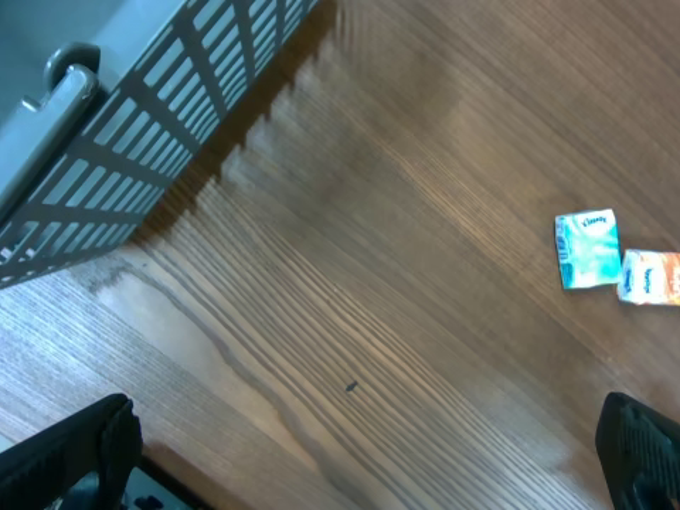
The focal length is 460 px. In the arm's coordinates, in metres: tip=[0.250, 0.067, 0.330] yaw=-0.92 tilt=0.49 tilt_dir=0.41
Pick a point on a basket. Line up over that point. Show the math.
Basket: at (46, 176)
Going straight down, the gripper lands at: (321, 297)
Offset right in the picture ≈ -0.122 m
Offset up in the picture ≈ 0.068 m
Picture right, in the arm's axes = (cos(yaw), sin(yaw)) = (cos(-0.92), sin(-0.92)) = (0.606, -0.796)
Picture up, in the arm's axes = (-sin(yaw), cos(yaw)) = (0.796, 0.606)
Move = offset right × picture right + offset up × picture up = -0.122 × (0.606, -0.796) + 0.068 × (0.796, 0.606) = (-0.020, 0.138) m
Goal = tip + move = (0.250, 0.067) + (-0.020, 0.138) = (0.230, 0.205) m
Distance to move = √((-0.020)² + 0.138²) = 0.139 m
Lined up to begin with (within 0.02 m)? 0.139 ≥ 0.02, so no
